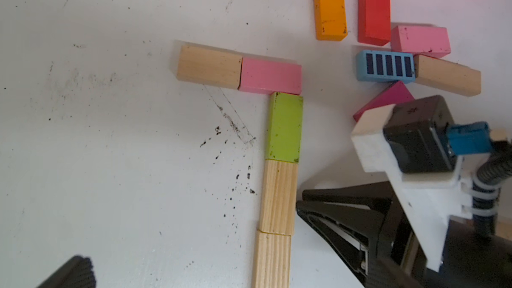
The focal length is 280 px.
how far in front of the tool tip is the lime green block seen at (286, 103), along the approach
7.1 inches
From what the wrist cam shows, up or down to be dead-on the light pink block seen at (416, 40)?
up
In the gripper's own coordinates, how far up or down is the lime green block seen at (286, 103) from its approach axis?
down by 1.1 inches
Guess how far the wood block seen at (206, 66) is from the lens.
10.5 inches
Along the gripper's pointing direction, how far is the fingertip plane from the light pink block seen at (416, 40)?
9.4 inches
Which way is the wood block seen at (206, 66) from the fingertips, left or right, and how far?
left by 1.0 inches
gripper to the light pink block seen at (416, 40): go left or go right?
right
